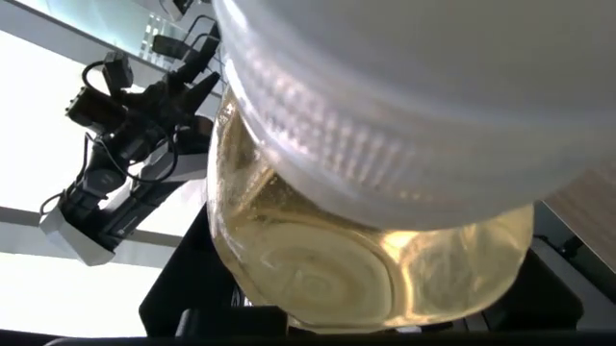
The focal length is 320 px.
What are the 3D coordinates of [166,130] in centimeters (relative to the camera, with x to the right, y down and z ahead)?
(-22.4, -6.6, 49.9)

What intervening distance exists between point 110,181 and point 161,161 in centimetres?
9.3

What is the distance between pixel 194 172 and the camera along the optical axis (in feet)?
1.741

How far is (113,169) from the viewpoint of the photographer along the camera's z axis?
0.509m

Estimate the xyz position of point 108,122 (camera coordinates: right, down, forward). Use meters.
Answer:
(-0.303, -0.075, 0.477)

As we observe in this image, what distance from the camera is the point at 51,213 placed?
0.537 metres

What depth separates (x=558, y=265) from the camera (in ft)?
2.489

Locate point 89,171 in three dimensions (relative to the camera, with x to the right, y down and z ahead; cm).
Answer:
(-35.2, -0.1, 50.5)

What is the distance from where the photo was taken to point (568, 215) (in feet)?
1.101

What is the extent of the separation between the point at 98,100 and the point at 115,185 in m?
0.144

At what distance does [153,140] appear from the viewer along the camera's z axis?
0.499 meters

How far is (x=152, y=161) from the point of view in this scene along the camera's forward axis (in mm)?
517

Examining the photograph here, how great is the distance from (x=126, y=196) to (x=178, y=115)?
0.175 m

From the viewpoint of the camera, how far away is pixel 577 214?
0.329 metres

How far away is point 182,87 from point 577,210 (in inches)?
21.64

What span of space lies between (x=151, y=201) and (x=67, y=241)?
16.0cm

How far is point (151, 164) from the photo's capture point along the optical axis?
51.8 centimetres

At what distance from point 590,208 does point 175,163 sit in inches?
21.21
